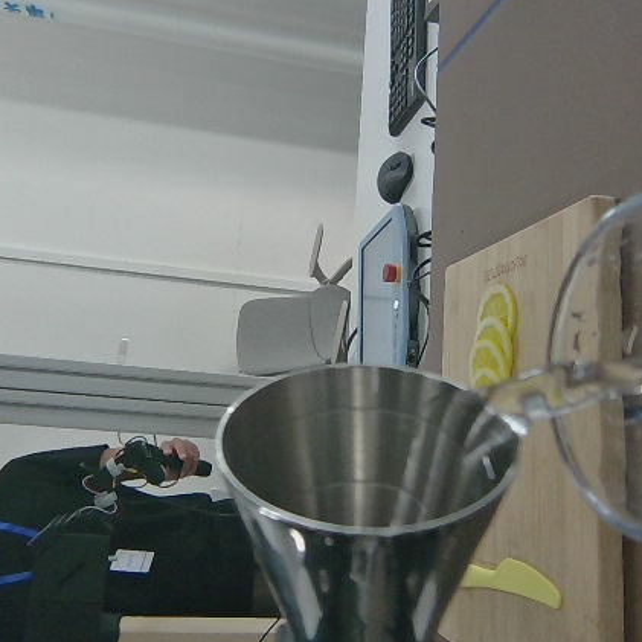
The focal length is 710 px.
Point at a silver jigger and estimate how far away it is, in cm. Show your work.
Pixel: (357, 542)
Edge pixels: (237, 505), (496, 505)
Size in pixels = 496 - 237 = 259 px
True size ≈ 5.8 cm
Depth = focal length · true size / size in pixels = 710 · 5.8 / 259 = 15.9 cm
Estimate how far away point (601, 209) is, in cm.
45.9
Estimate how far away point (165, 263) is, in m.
2.62
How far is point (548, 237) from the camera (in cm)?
50.7
